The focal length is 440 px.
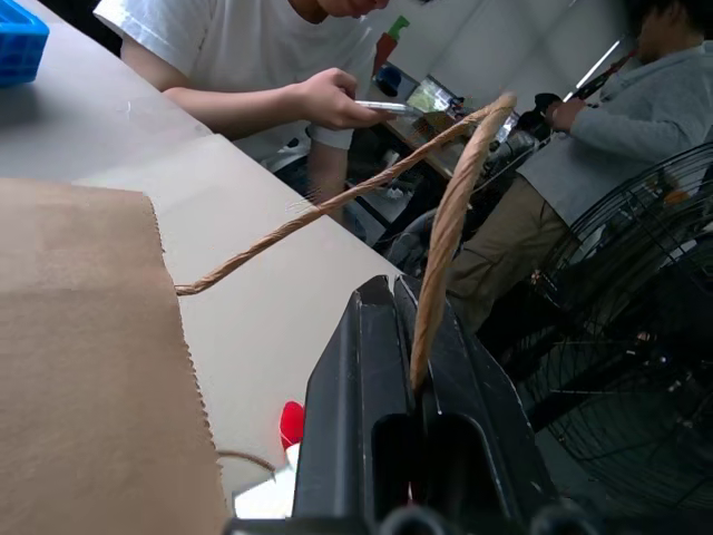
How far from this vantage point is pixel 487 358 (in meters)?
0.069

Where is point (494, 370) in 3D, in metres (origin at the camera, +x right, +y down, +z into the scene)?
(0.021, 0.016, 0.067)

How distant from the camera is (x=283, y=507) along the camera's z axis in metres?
0.244

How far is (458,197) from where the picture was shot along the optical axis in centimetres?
6.1

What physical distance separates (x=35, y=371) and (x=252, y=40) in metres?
0.705

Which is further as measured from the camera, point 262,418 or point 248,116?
point 248,116

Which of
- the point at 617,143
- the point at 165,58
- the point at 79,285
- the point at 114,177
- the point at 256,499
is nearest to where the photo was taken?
the point at 79,285

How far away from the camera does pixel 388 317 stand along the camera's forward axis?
2.98 inches

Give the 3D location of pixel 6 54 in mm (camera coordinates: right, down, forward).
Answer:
(-273, -166, 337)

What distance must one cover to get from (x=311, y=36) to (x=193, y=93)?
22.1 cm

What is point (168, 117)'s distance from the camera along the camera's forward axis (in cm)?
51.5

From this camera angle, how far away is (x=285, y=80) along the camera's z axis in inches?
29.29

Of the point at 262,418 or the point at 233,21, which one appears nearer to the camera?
the point at 262,418

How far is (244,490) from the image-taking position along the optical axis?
239mm

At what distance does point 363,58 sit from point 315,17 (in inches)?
4.80

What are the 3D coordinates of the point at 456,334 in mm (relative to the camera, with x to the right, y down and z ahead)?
(16, 11, 71)

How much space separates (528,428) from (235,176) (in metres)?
0.498

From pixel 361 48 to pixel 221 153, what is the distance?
0.408m

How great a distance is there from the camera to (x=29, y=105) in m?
0.361

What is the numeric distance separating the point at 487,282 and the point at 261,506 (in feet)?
3.574

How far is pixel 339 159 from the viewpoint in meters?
0.873

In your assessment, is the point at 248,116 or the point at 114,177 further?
the point at 248,116

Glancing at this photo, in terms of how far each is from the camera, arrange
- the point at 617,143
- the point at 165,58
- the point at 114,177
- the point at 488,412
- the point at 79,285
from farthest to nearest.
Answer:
1. the point at 617,143
2. the point at 165,58
3. the point at 114,177
4. the point at 79,285
5. the point at 488,412
